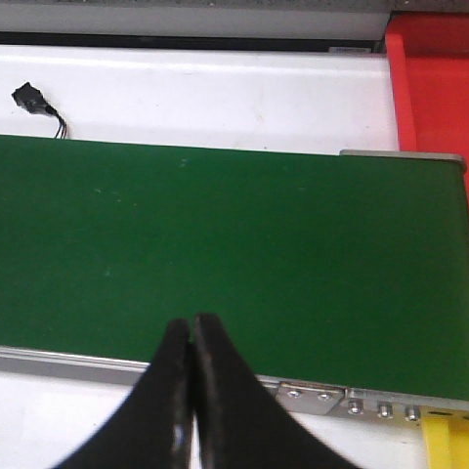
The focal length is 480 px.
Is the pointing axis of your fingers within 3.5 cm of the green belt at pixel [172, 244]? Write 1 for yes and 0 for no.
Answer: 0
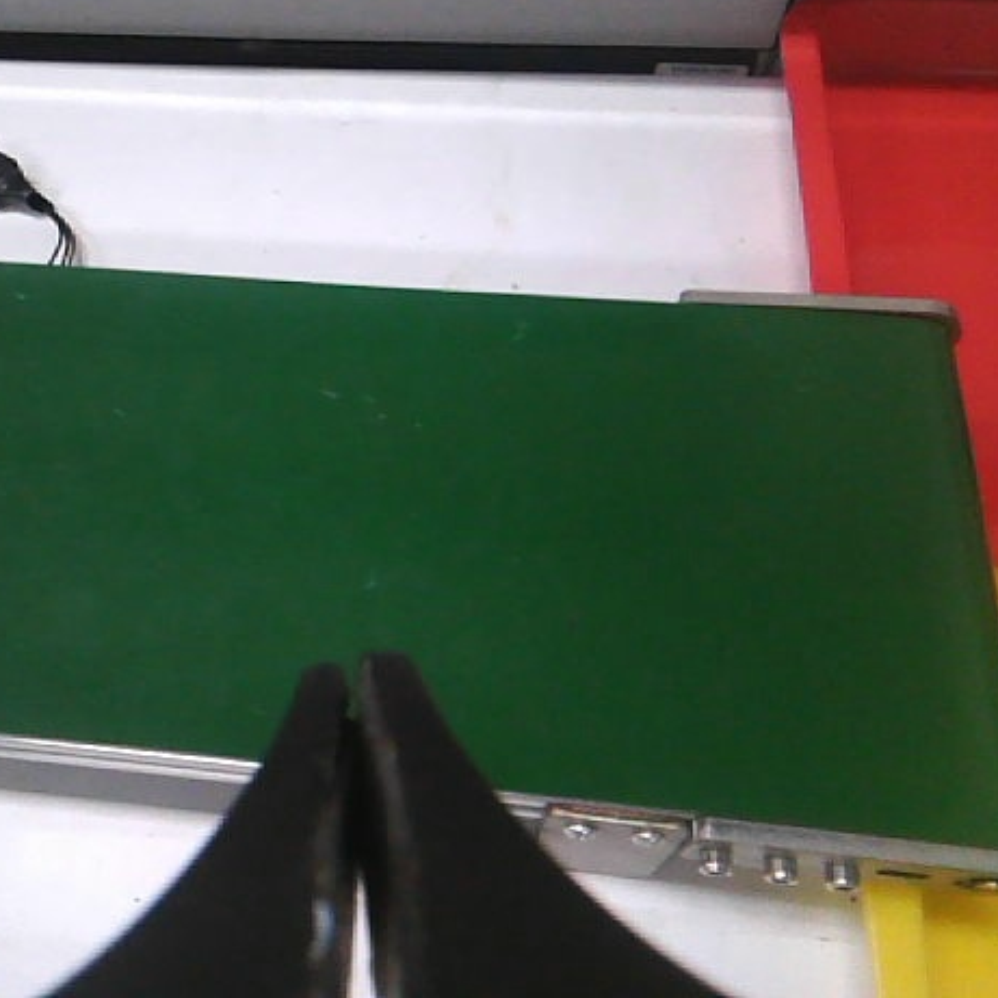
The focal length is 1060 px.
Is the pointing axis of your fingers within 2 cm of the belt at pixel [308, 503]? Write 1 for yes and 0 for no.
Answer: 0
